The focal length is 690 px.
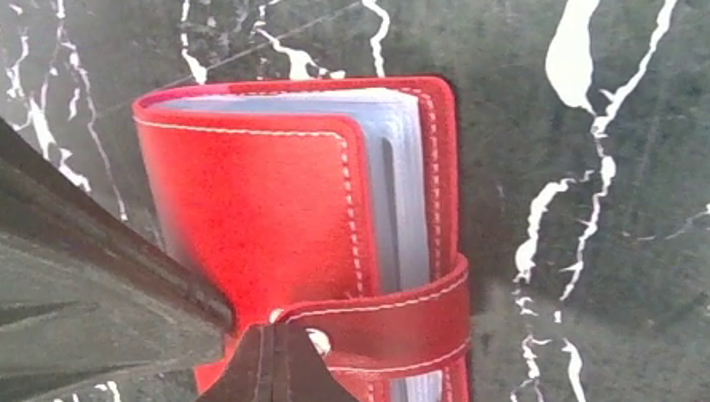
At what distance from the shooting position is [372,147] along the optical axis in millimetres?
143

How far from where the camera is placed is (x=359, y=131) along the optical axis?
0.140 m

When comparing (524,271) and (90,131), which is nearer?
(524,271)

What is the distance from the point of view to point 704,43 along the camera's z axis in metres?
0.134

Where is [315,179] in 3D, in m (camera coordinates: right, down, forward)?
(-0.009, -0.004, 0.145)

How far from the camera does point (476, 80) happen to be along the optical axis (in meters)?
0.153

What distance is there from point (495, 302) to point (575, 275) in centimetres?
2.0

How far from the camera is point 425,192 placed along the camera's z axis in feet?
0.512

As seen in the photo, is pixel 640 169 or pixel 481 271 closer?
pixel 640 169

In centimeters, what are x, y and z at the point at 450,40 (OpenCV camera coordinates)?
(2.0, -3.4, 15.2)

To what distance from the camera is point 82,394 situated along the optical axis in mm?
263

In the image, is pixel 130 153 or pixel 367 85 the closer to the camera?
pixel 367 85

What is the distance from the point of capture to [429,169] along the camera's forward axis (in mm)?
156

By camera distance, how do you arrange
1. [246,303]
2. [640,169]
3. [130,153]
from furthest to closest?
[130,153], [246,303], [640,169]

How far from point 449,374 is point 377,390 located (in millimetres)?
21

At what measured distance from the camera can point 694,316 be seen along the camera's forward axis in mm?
153

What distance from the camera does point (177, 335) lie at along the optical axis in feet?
0.522

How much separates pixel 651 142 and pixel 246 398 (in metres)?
0.096

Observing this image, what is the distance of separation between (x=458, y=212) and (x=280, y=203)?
4.3 centimetres

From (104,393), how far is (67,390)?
110 millimetres

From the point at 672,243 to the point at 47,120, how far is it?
17.7 centimetres

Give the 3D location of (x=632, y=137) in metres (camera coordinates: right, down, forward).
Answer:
(0.055, -0.012, 0.145)

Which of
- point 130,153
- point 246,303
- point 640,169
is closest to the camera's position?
point 640,169
